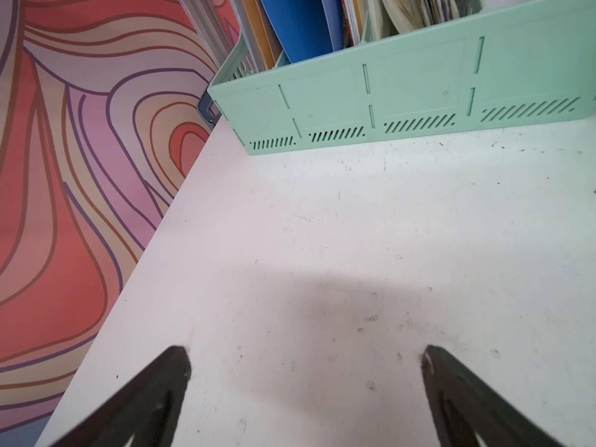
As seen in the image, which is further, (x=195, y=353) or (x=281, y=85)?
(x=281, y=85)

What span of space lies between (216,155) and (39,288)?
0.235 metres

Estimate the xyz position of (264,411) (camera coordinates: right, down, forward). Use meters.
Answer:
(-0.022, 0.118, 0.170)

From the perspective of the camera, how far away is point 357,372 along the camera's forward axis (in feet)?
0.528

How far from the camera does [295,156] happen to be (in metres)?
0.297

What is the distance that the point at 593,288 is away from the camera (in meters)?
0.139

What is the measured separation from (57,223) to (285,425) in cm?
30.0

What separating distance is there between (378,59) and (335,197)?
0.367ft

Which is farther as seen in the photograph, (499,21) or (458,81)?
(458,81)

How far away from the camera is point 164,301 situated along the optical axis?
0.838 feet

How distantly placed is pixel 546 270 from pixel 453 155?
0.107 meters

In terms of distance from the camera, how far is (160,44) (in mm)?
380

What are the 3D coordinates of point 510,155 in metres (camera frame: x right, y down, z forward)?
(0.172, -0.052, 0.198)

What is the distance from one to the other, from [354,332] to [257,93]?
220 millimetres

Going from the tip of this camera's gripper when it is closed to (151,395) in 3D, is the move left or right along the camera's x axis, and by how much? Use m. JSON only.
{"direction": "left", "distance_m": 0.049}

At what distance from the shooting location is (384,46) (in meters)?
0.187

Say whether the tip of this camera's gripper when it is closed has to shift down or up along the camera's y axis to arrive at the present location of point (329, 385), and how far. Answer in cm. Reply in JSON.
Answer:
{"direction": "down", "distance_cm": 4.9}

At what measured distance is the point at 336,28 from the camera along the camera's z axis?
22.9 centimetres

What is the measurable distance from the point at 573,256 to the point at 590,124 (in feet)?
0.372

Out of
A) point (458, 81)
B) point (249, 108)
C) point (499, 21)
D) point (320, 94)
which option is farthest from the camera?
point (249, 108)

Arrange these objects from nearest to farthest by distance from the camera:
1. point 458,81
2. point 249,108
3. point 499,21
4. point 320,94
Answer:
point 499,21, point 458,81, point 320,94, point 249,108

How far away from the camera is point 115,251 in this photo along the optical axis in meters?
0.325

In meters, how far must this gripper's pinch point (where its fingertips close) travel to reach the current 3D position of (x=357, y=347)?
0.086

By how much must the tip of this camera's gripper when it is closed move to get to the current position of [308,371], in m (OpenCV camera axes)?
(0.006, 0.046, 0.076)

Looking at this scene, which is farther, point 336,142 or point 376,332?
point 336,142

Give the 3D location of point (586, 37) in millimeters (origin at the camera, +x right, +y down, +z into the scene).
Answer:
(183, -110, 153)

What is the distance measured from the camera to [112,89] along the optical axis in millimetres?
322
